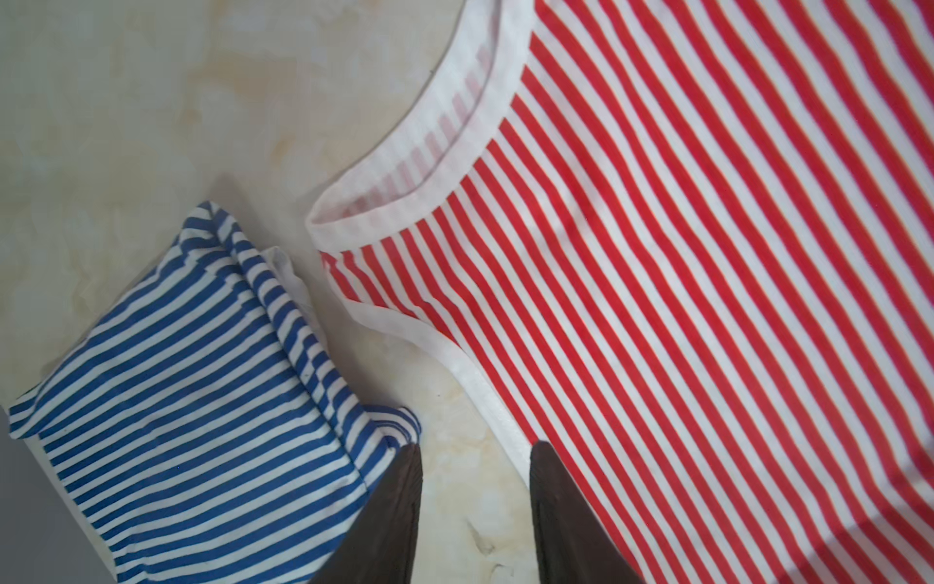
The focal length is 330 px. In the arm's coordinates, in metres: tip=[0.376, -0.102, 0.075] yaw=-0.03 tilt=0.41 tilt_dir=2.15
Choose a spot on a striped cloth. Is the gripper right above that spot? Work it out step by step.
Striped cloth: pixel (219, 451)
Where the gripper would land: (499, 374)
Error right in the picture ≈ -0.150 m
Error up in the picture ≈ -0.046 m
Picture right, in the arm's axes = (cos(yaw), sin(yaw)) = (cos(-0.03), sin(-0.03)) = (1.000, -0.030)
Picture up, in the arm's axes = (-sin(yaw), cos(yaw)) = (0.030, 1.000)
Move = error right · picture right + error up · picture up = -0.150 · (1.000, -0.030) + (-0.046) · (0.030, 1.000) = (-0.151, -0.042) m
Goal = tip + move = (0.376, -0.102) + (-0.151, -0.042) = (0.225, -0.144) m
Distance to move = √((-0.151)² + (-0.042)²) = 0.157 m
Lined up (within 0.02 m)? 0.157 ≥ 0.02, so no
